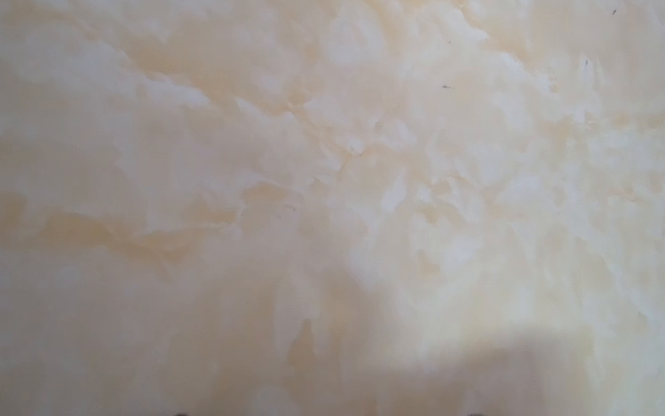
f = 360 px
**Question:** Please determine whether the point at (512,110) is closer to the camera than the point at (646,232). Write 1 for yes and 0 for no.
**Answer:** 1

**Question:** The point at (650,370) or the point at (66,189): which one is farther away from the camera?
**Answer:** Of the point at (650,370) and the point at (66,189), the more distant from the viewpoint is the point at (650,370).

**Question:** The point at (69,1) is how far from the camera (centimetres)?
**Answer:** The point at (69,1) sits 10.0 cm from the camera.

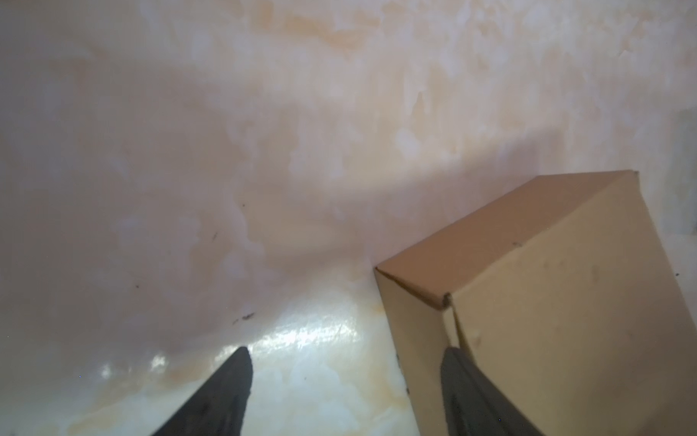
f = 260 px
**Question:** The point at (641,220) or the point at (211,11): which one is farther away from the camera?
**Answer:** Of the point at (641,220) and the point at (211,11), the more distant from the viewpoint is the point at (641,220).

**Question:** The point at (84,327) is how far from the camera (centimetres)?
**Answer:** The point at (84,327) sits 9.2 cm from the camera.

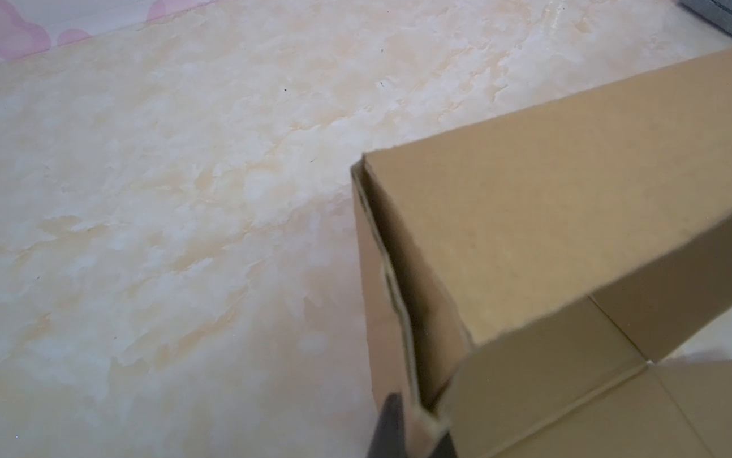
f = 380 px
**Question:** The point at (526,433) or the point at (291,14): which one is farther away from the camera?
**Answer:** Of the point at (526,433) and the point at (291,14), the more distant from the viewpoint is the point at (291,14).

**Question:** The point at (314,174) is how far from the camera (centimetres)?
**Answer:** The point at (314,174) sits 29.7 cm from the camera.

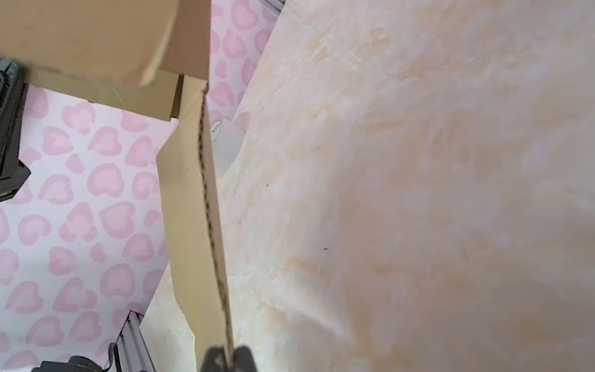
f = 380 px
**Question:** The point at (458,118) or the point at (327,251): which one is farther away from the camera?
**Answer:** Of the point at (458,118) and the point at (327,251), the more distant from the viewpoint is the point at (327,251).

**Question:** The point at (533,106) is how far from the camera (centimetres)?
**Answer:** The point at (533,106) sits 27.5 cm from the camera.

